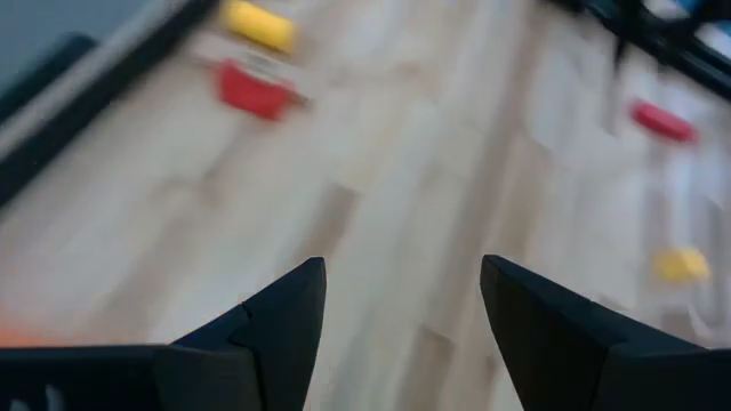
Determine the lateral and vertical displacement of the end effector required to align it with the yellow cylinder located at column 249, row 21 in the gripper frame. [millimeters] Leave out the unit. Use signs: + is right and down.
=> (-129, -106)
With a tolerance of 50 mm, is the gripper pointed at the red block located at column 257, row 96? Yes or no?
=> no
Compute the lateral displacement of the yellow block located at column 681, row 266 from the center of the fingertips. [millimeters] Leave out the unit. Positive means right.
=> 327
I need the approach-axis distance from the fingertips to the yellow cylinder located at column 249, row 21. [millimeters] Leave out the unit.
=> 308
